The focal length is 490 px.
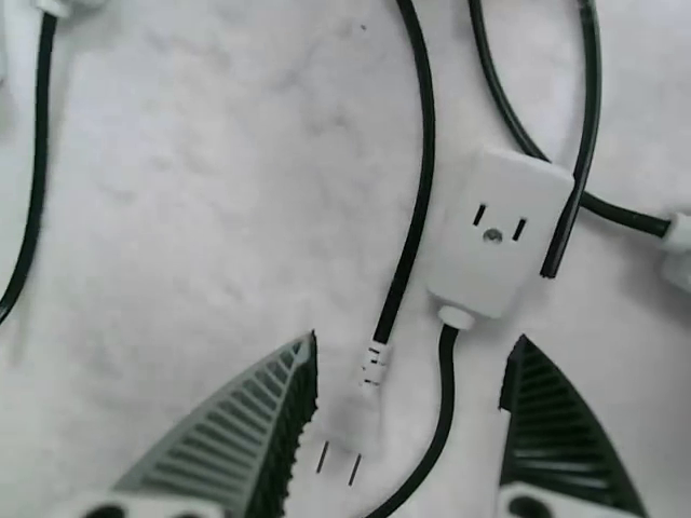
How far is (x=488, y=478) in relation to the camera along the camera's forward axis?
17.0cm

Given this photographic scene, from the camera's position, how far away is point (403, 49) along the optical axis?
14.6 cm

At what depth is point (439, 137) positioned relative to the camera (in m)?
0.149

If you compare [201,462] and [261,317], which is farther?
[261,317]

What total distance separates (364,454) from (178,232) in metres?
0.101

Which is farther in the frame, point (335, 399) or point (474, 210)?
point (335, 399)

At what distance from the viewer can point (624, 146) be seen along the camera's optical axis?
0.472ft

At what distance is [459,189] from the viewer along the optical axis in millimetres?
151

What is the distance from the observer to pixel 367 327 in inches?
6.50

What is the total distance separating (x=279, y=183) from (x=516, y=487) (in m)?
0.112

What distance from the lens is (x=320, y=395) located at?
0.172 metres

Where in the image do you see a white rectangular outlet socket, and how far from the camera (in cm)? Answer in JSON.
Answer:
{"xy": [496, 232], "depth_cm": 14.1}

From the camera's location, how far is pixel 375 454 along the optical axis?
0.569ft

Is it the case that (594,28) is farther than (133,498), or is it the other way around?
(594,28)

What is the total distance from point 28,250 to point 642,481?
0.227 metres

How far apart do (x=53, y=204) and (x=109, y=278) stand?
0.032 m

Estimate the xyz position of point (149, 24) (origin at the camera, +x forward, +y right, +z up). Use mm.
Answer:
(154, -58, 71)

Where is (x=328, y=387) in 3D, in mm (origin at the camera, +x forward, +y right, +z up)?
(170, -2, -47)
